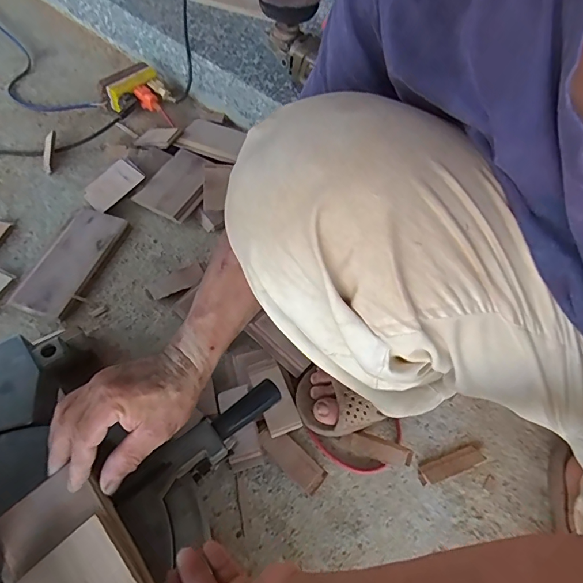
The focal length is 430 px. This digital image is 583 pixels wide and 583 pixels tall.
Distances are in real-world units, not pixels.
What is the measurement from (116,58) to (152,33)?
16.3 cm

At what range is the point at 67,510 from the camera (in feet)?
1.22

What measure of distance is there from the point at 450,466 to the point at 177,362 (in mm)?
369

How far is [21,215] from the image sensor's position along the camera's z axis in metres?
0.72

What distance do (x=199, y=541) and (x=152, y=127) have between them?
2.435ft

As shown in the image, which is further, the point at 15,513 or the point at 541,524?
the point at 541,524

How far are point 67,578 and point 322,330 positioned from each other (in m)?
0.29

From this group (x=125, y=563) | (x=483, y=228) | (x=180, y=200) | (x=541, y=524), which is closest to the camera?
(x=483, y=228)

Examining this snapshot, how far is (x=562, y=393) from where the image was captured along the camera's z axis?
0.35 metres

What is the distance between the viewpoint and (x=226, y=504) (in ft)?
1.67

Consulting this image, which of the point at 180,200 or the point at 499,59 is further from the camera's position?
the point at 180,200

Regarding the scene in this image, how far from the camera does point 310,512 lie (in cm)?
51.2

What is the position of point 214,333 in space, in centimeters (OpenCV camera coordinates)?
(-7.5, 4.1, 42.1)

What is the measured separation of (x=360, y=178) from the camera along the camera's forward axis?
8.17 inches

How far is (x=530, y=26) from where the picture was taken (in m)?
0.20

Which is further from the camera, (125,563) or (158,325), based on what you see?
(158,325)

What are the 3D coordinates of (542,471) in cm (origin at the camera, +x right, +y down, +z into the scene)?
(32.2, 23.1, 55.6)

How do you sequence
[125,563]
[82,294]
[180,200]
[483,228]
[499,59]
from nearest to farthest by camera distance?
[499,59] → [483,228] → [125,563] → [82,294] → [180,200]

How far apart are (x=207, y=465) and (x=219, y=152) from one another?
548mm

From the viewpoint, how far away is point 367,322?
9.81 inches

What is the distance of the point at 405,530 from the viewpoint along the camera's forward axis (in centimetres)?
51.0

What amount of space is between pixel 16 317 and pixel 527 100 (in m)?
0.66

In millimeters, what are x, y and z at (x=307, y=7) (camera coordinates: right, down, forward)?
(25, -443, 677)
